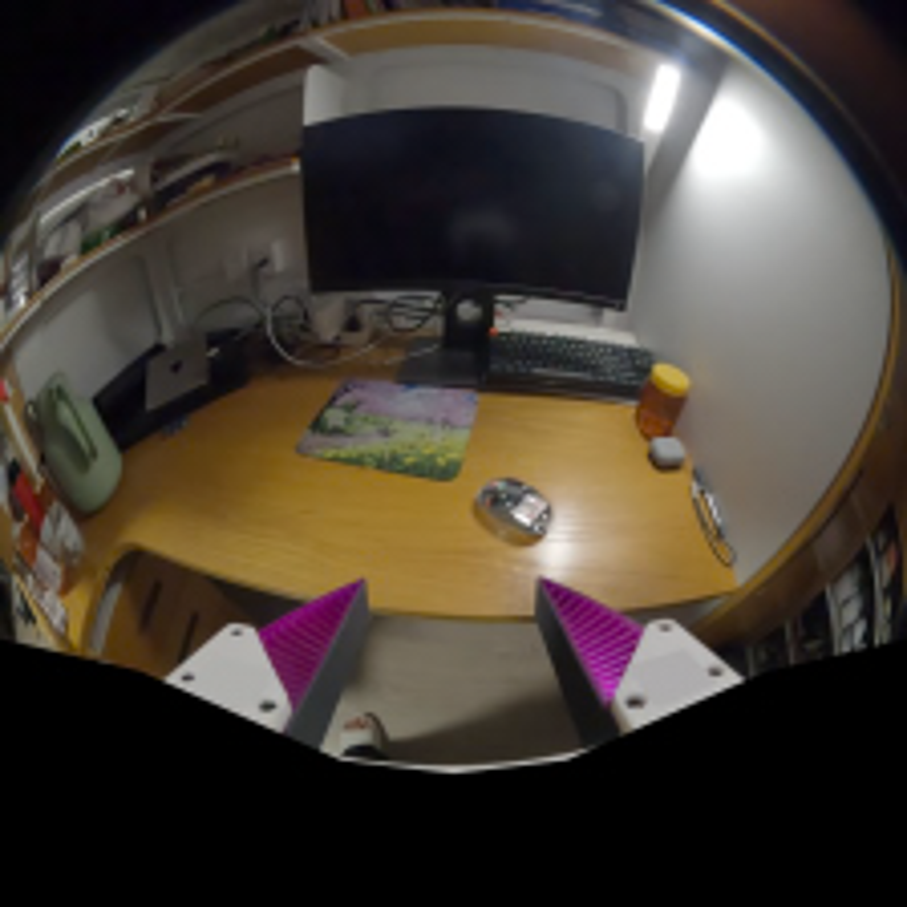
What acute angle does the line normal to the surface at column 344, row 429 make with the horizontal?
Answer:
88°
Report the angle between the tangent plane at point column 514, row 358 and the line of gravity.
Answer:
77°
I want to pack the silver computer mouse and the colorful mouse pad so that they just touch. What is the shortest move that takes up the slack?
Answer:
58 millimetres
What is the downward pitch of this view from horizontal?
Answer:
45°
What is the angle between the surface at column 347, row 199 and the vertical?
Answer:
2°
